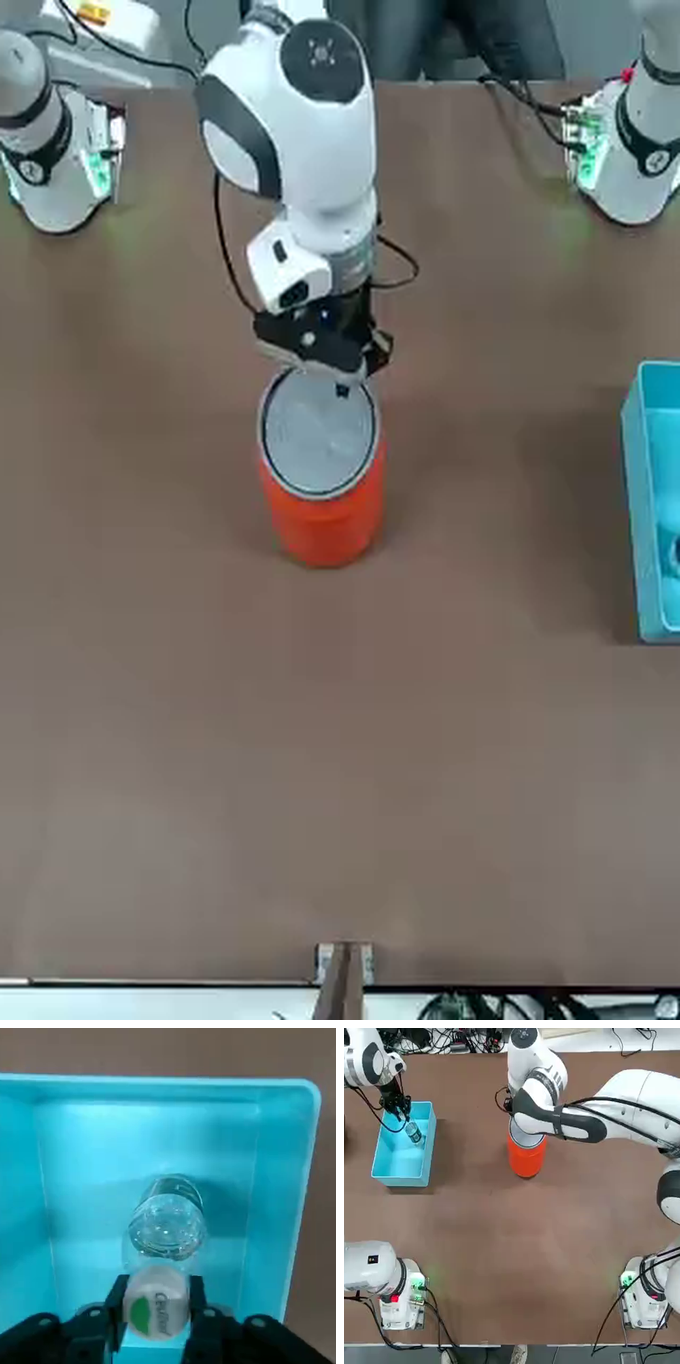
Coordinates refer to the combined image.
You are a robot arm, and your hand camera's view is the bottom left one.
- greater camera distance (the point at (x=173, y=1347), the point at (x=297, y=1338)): the point at (x=173, y=1347)
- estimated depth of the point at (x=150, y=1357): 34 centimetres
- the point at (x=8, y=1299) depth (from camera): 25 centimetres
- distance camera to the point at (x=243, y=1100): 25 centimetres
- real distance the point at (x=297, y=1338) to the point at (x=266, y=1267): 17 centimetres
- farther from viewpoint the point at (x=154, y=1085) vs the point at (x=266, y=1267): the point at (x=266, y=1267)
